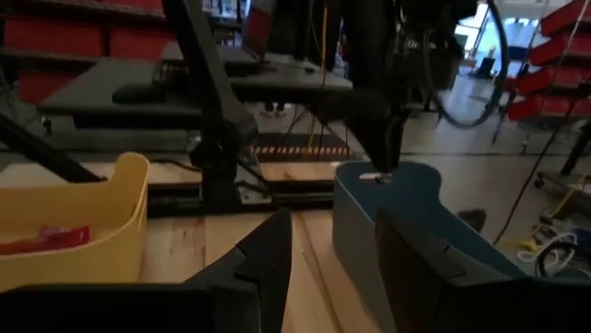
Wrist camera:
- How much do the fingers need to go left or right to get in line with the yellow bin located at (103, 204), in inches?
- 11 in left, approximately.
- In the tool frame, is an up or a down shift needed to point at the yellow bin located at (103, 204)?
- You'd move down.
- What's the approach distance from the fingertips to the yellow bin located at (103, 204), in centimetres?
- 26 cm forward.
